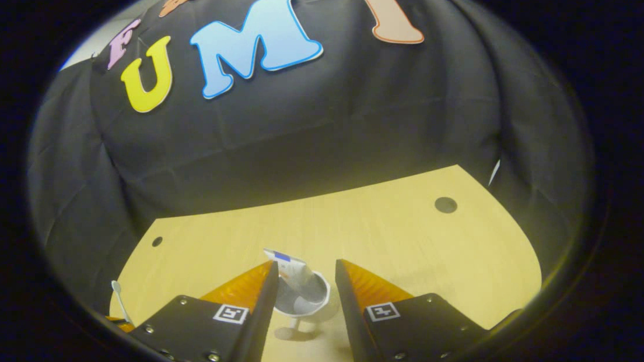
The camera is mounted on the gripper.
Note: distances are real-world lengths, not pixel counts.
Measure the straight-line distance from the spot at 353,63 to the spot at 319,235. -> 0.448 metres
Measure the straight-line distance from the spot at 212,100 to the toothpaste at 289,267. -> 0.496 metres
Measure the straight-line distance from the spot at 213,110 to the spot at 399,109. -> 0.492 metres
Measure the straight-line distance from the spot at 233,50 to the spot at 365,72. -> 0.337 metres
Would you say the toothpaste at 289,267 sits under 0.37 metres away from the camera? Yes or no? -> Yes
For this image, is the spot at 233,50 less than 0.7 metres away from the camera? Yes or no? -> Yes
